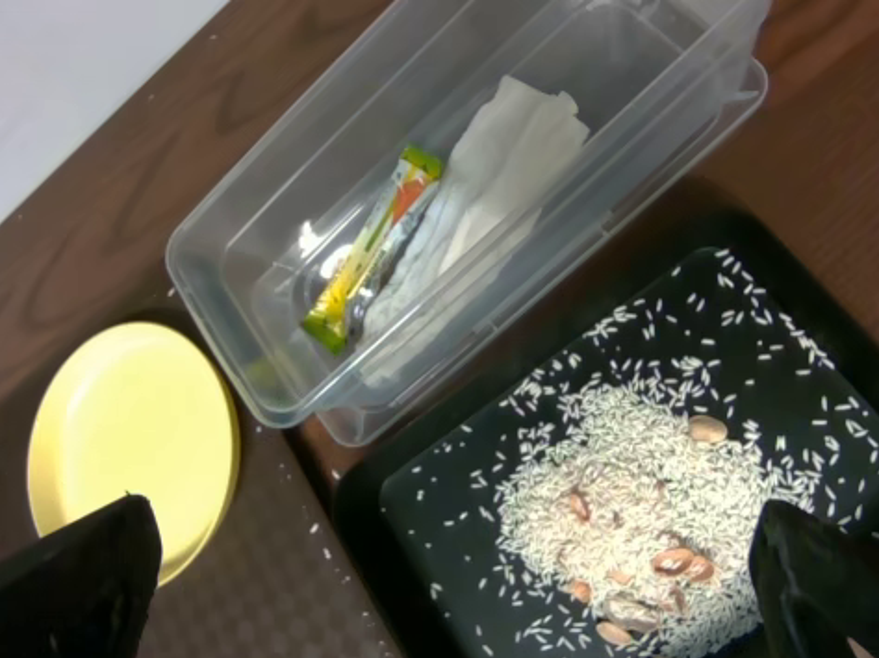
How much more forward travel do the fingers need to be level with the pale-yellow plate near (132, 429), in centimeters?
Close to 29.5 cm.

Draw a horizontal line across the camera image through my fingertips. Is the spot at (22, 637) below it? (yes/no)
Yes.

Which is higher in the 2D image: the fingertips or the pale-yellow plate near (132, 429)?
The pale-yellow plate near (132, 429) is higher in the 2D image.

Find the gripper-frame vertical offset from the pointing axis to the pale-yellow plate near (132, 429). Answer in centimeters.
It's 17.5 cm down.

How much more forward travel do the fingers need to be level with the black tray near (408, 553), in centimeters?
Close to 19.7 cm.

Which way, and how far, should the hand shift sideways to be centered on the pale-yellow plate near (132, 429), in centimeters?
Probably 23.2 cm left.

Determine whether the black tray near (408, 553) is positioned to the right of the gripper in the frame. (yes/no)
no

